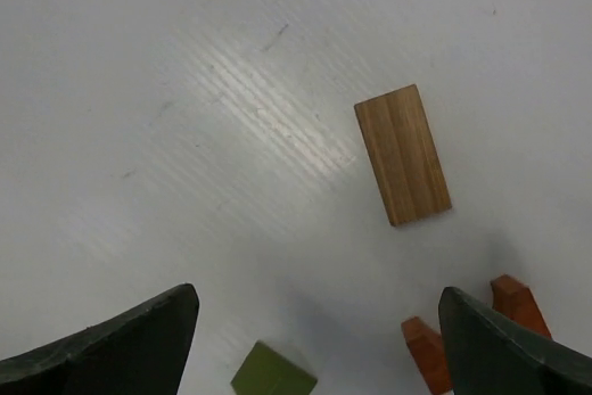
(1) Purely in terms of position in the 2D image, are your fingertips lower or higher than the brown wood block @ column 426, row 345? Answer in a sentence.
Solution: The fingertips are higher in the 2D image.
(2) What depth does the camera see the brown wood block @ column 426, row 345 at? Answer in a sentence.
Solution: In camera coordinates, the brown wood block @ column 426, row 345 has a depth of 202 mm.
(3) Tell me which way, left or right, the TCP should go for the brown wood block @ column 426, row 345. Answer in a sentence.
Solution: To bring the tool in line with the brown wood block @ column 426, row 345, nudge it right.
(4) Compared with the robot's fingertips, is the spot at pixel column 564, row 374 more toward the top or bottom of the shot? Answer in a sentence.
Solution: The spot at pixel column 564, row 374 is closer to the bottom edge than the robot's fingertips.
